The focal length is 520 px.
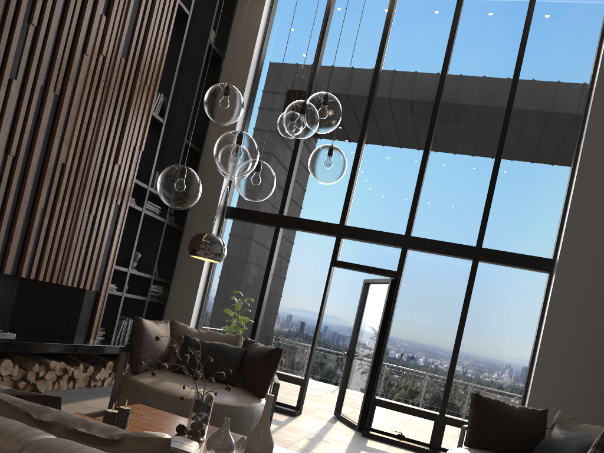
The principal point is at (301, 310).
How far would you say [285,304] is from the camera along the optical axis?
271 inches

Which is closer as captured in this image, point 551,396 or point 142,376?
point 142,376

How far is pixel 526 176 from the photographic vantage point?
619 centimetres

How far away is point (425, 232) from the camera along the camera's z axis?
6461 millimetres

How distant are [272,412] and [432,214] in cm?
330

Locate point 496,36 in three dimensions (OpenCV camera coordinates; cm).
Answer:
(243, -342, 643)

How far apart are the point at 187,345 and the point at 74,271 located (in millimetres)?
1341

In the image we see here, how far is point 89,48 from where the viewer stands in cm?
469

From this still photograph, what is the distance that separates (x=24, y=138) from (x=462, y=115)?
16.2 feet

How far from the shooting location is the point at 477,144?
638 cm

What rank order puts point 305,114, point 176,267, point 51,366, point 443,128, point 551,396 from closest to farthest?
point 305,114 → point 51,366 → point 551,396 → point 443,128 → point 176,267

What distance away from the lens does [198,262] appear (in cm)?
702

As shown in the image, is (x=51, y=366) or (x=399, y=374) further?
(x=399, y=374)

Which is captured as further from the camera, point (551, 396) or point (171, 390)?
point (551, 396)

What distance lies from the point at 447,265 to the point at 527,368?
4.99 feet

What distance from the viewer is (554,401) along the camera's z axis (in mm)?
5635

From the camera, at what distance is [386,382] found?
6.43 meters

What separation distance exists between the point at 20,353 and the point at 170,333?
1501 mm

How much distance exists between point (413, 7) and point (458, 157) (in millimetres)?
2151

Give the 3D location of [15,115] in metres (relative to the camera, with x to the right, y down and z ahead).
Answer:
(-2.30, -1.57, 4.15)

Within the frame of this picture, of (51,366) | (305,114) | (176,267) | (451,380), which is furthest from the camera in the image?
(176,267)

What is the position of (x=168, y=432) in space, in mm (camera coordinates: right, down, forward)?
(-783, 712, 3025)

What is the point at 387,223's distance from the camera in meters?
6.61
